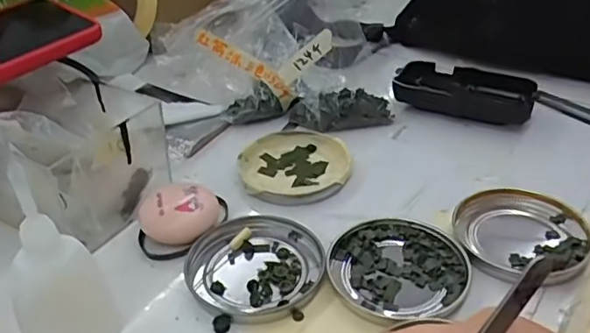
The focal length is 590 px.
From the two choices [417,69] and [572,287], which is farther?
[417,69]

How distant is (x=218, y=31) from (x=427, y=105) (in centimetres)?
19.6

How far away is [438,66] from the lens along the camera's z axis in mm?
569

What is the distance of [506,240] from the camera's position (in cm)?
42.2

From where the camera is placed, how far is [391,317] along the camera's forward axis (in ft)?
1.028

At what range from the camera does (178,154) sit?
442 mm

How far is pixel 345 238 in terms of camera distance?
1.182 feet

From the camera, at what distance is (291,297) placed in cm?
32.7

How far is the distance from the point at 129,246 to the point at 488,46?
415 mm

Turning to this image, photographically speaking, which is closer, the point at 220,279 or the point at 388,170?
the point at 220,279

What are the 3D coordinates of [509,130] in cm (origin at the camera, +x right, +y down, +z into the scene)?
(16.9, -2.9, 46.4)

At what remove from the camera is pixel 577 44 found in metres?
0.541

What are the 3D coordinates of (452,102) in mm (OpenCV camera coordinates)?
(131, -53, 488)

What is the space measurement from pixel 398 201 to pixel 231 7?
23.0 cm

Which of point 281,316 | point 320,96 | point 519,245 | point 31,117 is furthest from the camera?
point 320,96

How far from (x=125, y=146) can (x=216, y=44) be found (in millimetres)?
188

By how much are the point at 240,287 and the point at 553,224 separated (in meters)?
0.203

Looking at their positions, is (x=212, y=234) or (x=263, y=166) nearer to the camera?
(x=212, y=234)

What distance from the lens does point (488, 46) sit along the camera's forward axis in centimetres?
59.8

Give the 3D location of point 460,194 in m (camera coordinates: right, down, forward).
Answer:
(0.119, 0.020, 0.422)

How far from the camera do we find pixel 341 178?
406 millimetres

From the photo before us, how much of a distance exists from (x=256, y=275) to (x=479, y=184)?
177 mm

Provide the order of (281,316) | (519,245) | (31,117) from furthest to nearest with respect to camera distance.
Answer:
(519,245) → (31,117) → (281,316)
